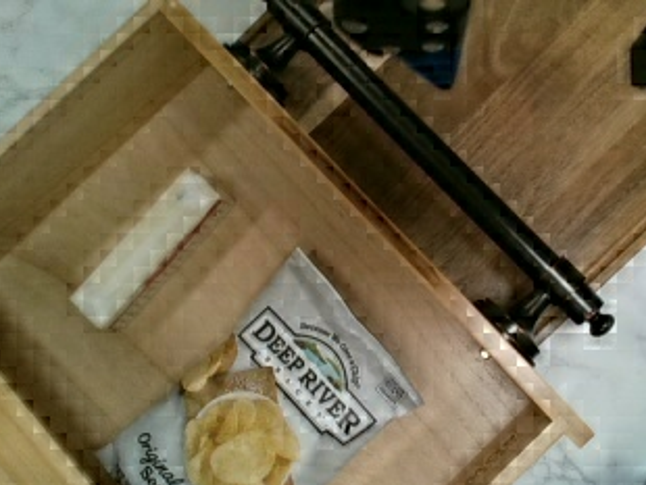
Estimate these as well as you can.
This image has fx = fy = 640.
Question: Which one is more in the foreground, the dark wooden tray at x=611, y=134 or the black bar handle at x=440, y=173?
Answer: The nearer one is the black bar handle.

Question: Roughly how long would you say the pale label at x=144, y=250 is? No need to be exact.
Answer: It's 11 cm long.

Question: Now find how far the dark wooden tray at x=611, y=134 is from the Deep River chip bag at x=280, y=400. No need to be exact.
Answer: Best guess: 29 cm.

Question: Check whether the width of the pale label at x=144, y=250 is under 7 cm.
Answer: Yes

